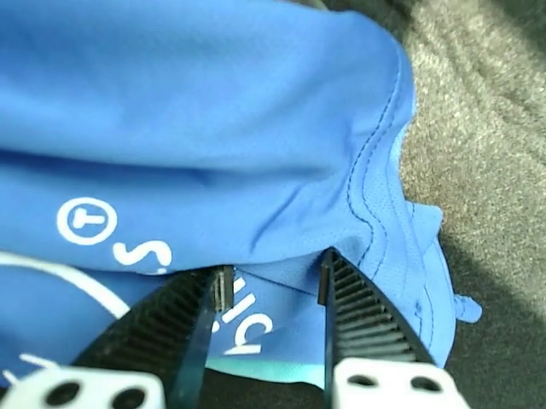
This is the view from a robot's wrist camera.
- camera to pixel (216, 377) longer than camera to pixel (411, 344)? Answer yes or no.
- yes
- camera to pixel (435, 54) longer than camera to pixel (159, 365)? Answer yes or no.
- yes
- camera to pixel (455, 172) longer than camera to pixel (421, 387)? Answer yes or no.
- yes
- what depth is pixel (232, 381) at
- 18.3 centimetres
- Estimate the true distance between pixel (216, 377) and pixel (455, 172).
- 13.8 centimetres
